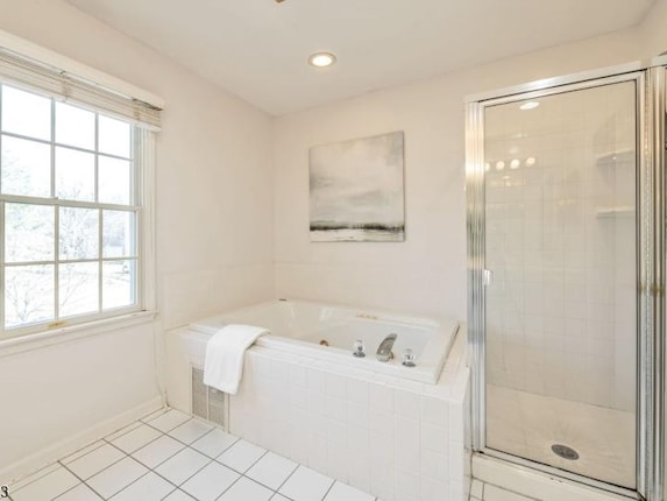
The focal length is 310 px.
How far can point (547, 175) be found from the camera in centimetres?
212

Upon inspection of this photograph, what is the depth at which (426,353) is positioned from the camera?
5.43 ft

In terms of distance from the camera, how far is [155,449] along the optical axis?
5.42 ft

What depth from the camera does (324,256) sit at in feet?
9.52

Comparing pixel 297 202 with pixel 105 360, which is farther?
pixel 297 202

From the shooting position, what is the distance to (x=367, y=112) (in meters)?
2.65

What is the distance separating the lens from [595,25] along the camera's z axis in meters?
1.87

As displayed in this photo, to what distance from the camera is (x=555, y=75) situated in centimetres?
208

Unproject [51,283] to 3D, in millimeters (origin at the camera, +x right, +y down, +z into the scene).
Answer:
(-1502, 176, 1576)

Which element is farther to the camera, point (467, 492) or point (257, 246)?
point (257, 246)

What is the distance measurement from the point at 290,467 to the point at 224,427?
514 mm

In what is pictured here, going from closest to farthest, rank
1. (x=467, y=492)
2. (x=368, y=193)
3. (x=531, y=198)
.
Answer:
(x=467, y=492), (x=531, y=198), (x=368, y=193)

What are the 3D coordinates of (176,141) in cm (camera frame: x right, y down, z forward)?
(-112, -77, 215)

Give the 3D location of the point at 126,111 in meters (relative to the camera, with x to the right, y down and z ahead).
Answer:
(-1.24, -0.83, 1.79)

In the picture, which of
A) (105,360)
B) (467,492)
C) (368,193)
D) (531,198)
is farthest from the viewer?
(368,193)

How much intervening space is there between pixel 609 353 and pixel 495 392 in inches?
31.7

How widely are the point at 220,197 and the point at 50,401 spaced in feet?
5.43

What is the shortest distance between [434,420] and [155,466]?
4.56 ft

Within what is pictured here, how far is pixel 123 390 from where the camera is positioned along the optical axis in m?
1.86

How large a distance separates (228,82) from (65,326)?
202 cm

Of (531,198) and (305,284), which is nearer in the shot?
(531,198)

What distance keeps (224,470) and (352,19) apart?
2.49 metres

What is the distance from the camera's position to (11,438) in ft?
4.61
